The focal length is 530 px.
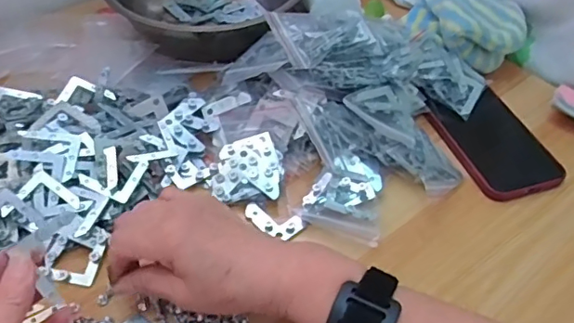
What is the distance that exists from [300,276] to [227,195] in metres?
0.136

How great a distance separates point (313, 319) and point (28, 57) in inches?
16.62

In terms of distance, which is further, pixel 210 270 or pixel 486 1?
pixel 486 1

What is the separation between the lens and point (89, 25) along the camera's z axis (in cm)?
60.2

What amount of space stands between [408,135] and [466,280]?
0.425 ft

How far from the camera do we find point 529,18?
0.581 metres

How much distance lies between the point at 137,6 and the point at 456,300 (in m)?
0.443

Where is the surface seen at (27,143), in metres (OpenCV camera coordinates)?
(-0.208, -0.014, 0.422)

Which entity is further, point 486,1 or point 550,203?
point 486,1

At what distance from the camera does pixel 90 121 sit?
45.4 cm

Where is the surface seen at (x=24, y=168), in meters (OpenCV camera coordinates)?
(-0.203, 0.005, 0.408)

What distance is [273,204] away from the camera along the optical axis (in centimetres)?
43.5

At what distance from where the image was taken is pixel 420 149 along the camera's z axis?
0.451m

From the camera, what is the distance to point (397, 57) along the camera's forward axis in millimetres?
484

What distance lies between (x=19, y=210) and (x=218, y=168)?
153 millimetres

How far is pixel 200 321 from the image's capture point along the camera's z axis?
1.168ft

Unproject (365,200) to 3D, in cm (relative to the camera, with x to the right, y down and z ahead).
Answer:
(6.3, 3.1, 42.4)

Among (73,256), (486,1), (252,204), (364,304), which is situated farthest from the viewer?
(486,1)

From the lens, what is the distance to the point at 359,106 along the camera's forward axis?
0.455 m

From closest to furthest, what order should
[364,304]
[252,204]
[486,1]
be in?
[364,304] < [252,204] < [486,1]

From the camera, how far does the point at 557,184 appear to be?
0.460m

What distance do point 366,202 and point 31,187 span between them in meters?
0.258

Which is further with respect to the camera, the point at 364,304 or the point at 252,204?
the point at 252,204
